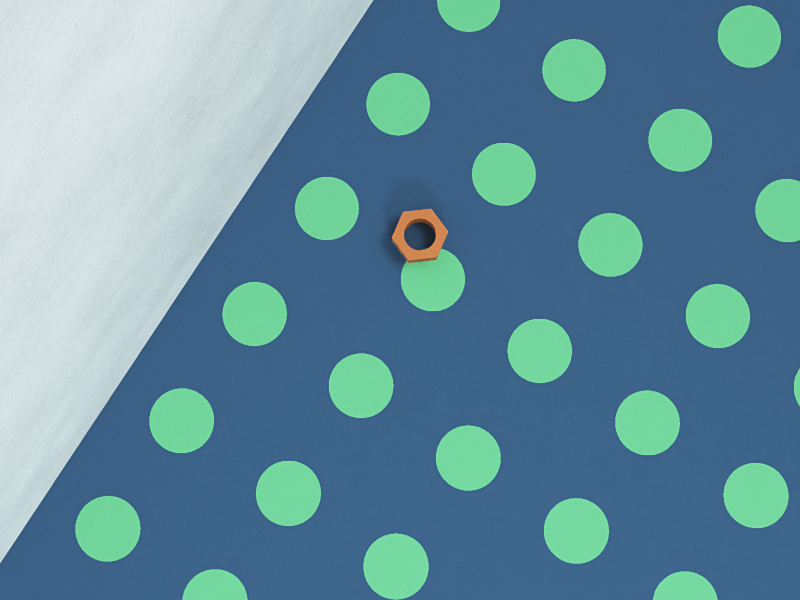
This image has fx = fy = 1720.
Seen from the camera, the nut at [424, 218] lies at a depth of eighteen inches.
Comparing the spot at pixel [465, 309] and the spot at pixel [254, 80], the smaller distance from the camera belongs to the spot at pixel [254, 80].
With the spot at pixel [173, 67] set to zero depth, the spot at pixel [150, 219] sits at two inches.
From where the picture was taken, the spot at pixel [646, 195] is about eighteen inches away.
